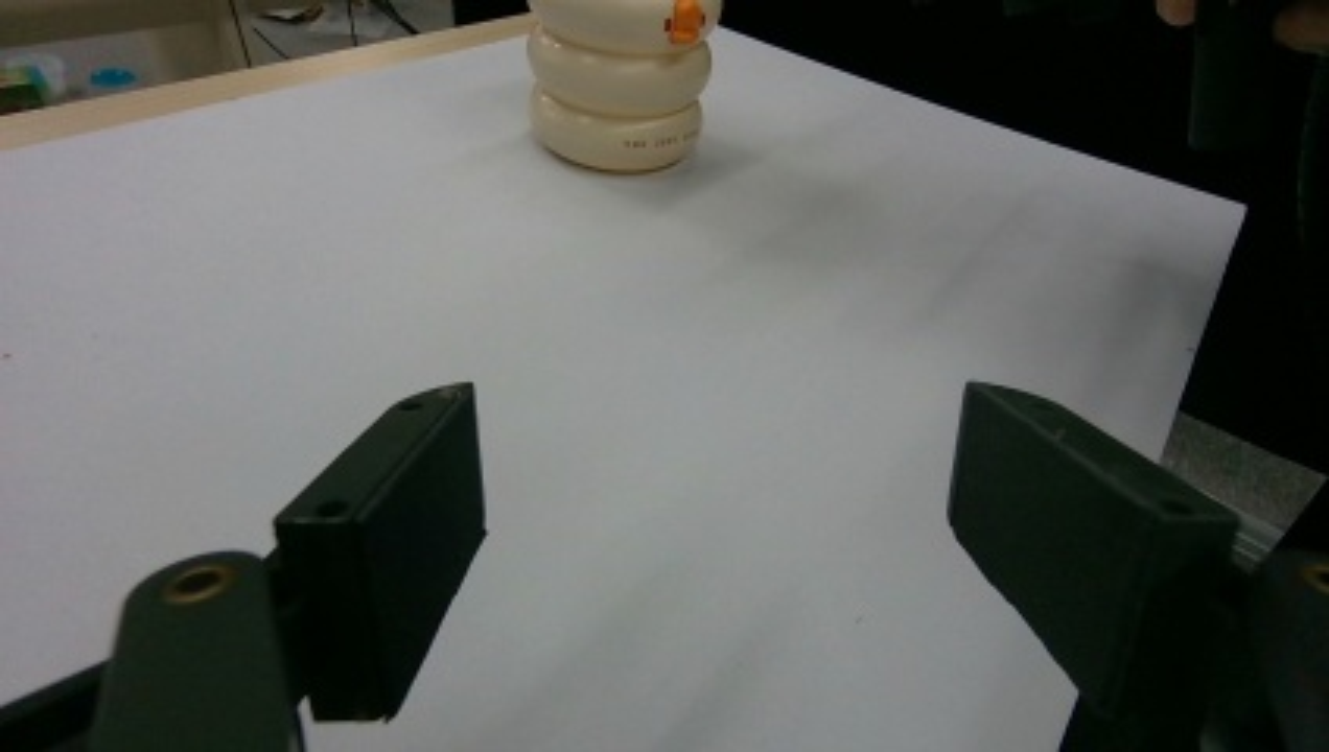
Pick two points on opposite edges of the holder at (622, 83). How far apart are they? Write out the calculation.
True size ≈ 9.0 cm
Edges: (534, 86), (703, 86)
Apparent size = 703 - 534 = 169 px
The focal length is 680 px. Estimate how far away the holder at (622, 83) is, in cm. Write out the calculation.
Distance = focal length * true size / apparent size = 680 * 9.0 / 169 = 36.2 cm
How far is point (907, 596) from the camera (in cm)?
20.5
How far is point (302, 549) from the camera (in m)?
0.065
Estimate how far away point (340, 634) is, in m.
0.067
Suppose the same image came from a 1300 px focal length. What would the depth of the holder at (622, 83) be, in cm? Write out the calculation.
Distance = focal length * true size / apparent size = 1300 * 9.0 / 169 = 69.2 cm
